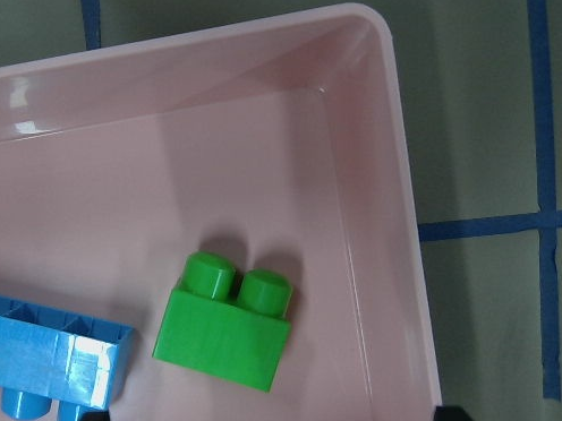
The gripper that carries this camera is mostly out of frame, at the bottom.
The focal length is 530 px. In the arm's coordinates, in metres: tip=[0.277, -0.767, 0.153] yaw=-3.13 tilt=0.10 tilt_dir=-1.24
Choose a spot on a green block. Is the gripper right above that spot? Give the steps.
Green block: at (216, 333)
Spot straight below the gripper: (261, 339)
Offset right in the picture ~ -0.022 m
Offset up in the picture ~ 0.004 m
Picture right, in the arm's axes = (cos(yaw), sin(yaw)) = (cos(-3.13), sin(-3.13)) = (-1.000, -0.012)
Picture up, in the arm's axes = (-sin(yaw), cos(yaw)) = (0.012, -1.000)
Move = offset right * picture right + offset up * picture up = -0.022 * (-1.000, -0.012) + 0.004 * (0.012, -1.000) = (0.022, -0.004) m
Target = tip + move = (0.277, -0.767) + (0.022, -0.004) = (0.299, -0.771) m
Length of the move = sqrt(0.022**2 + (-0.004)**2) = 0.022 m
Lined up (within 0.02 m)? 0.022 >= 0.02, so no
